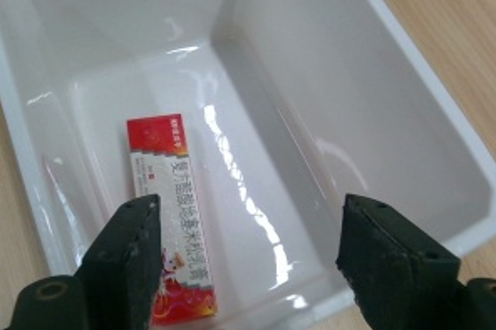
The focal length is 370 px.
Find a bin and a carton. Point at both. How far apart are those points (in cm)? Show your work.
Bin: pixel (473, 171), depth: about 15.6 cm
Carton: pixel (171, 218), depth: about 23.6 cm
Offset in the image plane: about 14.2 cm
Depth offset = 23.6 - 15.6 = 8.0 cm
Total distance = sqrt(offset in the image plane^2 + depth offset^2) = sqrt(14.2^2 + 8.0^2) = 16.3 cm
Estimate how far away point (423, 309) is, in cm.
7.1
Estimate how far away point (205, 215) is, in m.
0.268
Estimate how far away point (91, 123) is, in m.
0.284
